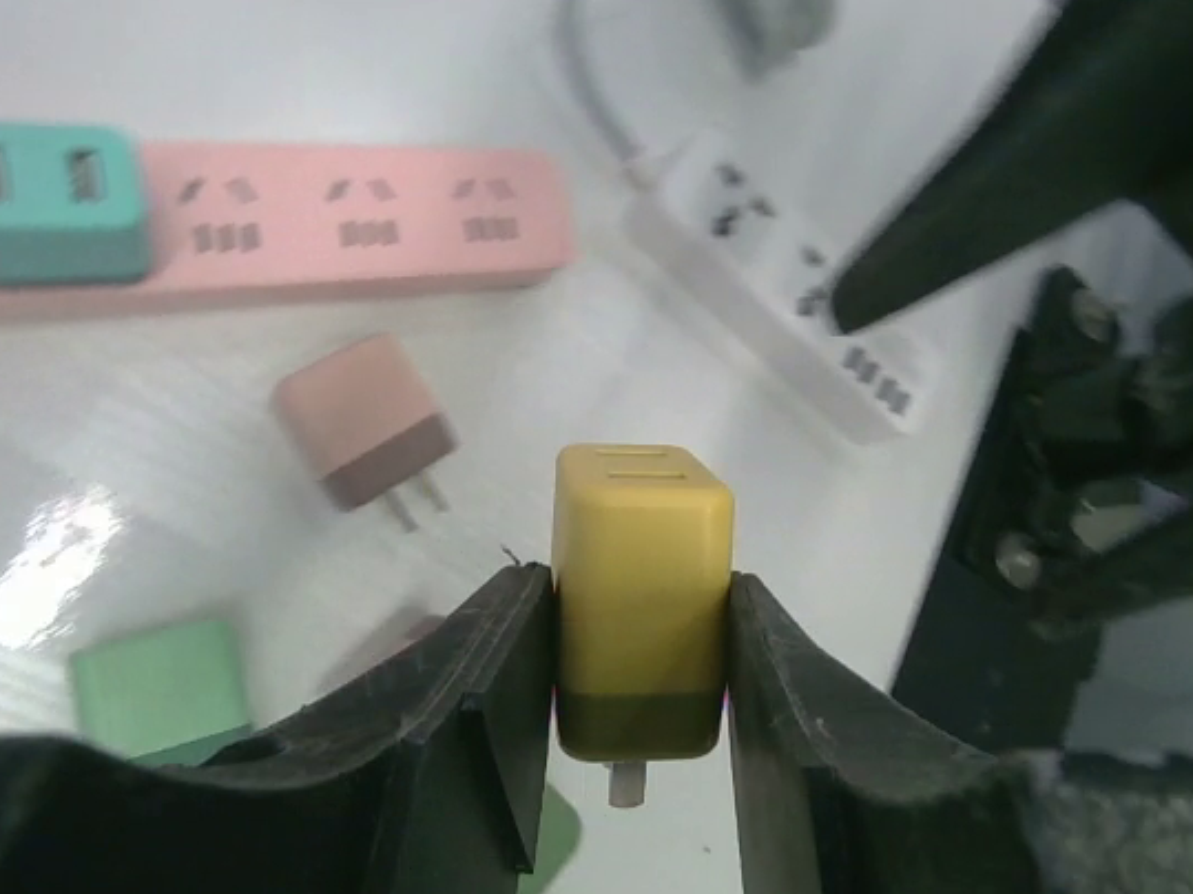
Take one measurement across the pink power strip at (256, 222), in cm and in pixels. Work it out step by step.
True span: about 4.7 cm
Edge pixels: (251, 145), (263, 302)
Span in pixels = sqrt((263 - 251)^2 + (302 - 145)^2) = 157 px
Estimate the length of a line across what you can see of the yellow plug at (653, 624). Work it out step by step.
True span: about 2.4 cm
Edge pixels: (561, 620), (723, 628)
Span in pixels = sqrt((723 - 561)^2 + (628 - 620)^2) = 162 px
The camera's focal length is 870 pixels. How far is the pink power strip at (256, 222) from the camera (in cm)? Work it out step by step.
Depth = focal length * true span / span in pixels = 870 * 4.7 / 157 = 26.0 cm
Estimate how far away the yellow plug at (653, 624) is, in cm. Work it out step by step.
Depth = focal length * true span / span in pixels = 870 * 2.4 / 162 = 12.9 cm
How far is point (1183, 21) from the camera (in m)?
0.13
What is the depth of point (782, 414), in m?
0.39
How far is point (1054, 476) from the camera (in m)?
0.45
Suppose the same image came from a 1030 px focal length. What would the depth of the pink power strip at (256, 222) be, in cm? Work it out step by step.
Depth = focal length * true span / span in pixels = 1030 * 4.7 / 157 = 30.8 cm
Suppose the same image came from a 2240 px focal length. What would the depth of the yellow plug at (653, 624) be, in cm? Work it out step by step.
Depth = focal length * true span / span in pixels = 2240 * 2.4 / 162 = 33.2 cm
